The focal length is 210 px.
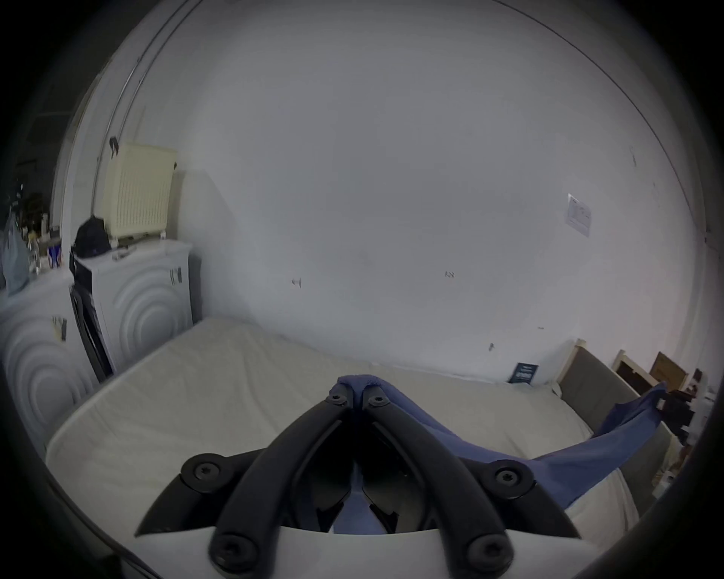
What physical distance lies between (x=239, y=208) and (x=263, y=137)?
0.37 meters

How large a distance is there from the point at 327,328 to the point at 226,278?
0.61 meters

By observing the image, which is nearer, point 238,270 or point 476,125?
point 476,125

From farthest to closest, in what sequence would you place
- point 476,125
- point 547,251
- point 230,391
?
point 547,251 > point 476,125 > point 230,391

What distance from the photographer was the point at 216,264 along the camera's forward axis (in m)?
0.98

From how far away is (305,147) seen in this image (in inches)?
30.58

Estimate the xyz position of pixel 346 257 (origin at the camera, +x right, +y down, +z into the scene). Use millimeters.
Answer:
(-68, -139, 887)

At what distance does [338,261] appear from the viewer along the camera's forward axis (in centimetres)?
89.5

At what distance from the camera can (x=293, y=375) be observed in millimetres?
719

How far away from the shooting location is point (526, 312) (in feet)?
2.78

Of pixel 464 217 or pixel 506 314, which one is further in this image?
pixel 506 314

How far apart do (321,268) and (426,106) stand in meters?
0.86

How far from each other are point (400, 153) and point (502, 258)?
0.62 meters

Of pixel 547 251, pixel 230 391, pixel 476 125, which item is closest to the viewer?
pixel 230 391

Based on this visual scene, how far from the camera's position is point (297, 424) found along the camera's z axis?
0.07 metres

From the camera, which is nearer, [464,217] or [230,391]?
[230,391]

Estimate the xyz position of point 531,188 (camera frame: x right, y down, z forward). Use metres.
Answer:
(0.761, -0.463, 0.698)

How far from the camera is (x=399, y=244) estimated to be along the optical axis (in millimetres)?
847

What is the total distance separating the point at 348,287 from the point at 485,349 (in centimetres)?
72.7

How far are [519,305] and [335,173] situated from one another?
3.353ft

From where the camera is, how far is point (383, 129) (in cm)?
72.2

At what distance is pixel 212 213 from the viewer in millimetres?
908

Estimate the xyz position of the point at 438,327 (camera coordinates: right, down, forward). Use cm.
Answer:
(34.2, 16.6, 91.8)
